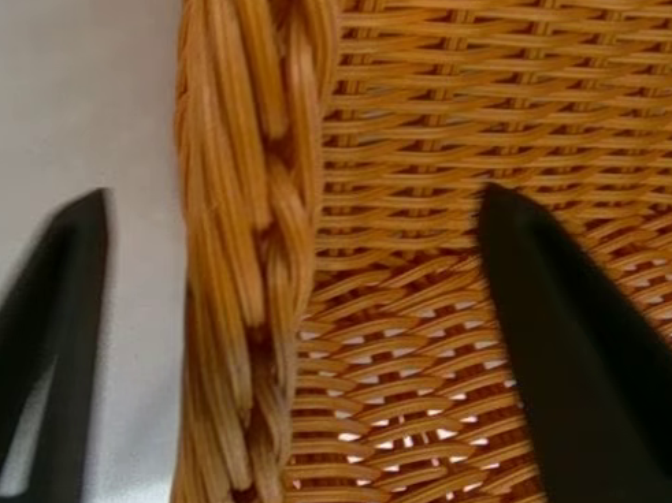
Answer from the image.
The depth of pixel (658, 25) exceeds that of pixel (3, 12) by 71 millimeters.
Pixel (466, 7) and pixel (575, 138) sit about 52 millimeters from each other.
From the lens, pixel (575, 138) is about 229 millimeters away.
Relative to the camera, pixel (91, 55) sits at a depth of 167 millimeters.
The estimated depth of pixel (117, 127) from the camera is 177 millimeters.
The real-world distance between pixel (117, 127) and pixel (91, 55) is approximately 16 millimeters.
